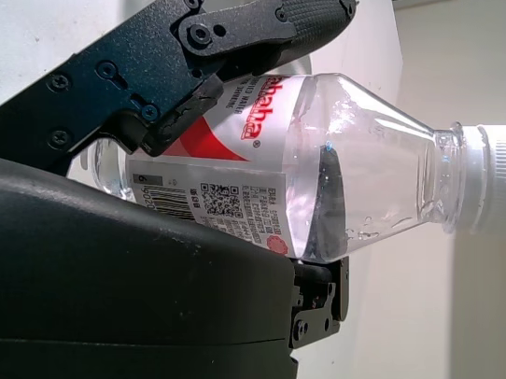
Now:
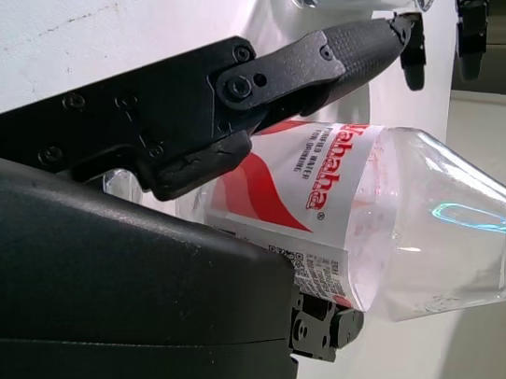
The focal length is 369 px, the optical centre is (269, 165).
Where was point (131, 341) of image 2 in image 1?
on the gripper
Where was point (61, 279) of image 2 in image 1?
on the gripper
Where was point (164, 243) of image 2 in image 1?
on the gripper
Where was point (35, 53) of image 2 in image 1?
out of view
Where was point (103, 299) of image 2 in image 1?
on the gripper
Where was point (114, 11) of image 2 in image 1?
out of view
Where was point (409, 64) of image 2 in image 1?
out of view
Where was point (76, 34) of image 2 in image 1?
out of view
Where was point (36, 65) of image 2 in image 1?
out of view
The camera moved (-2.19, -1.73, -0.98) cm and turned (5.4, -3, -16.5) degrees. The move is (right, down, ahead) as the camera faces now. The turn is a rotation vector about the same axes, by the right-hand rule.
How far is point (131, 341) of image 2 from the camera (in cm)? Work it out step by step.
In image 1: it moves with the camera, so can't triangulate
Depth by eye ≈ 5.6 cm
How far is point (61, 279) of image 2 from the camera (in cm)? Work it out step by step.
In image 1: it moves with the camera, so can't triangulate
Depth by eye ≈ 5.0 cm
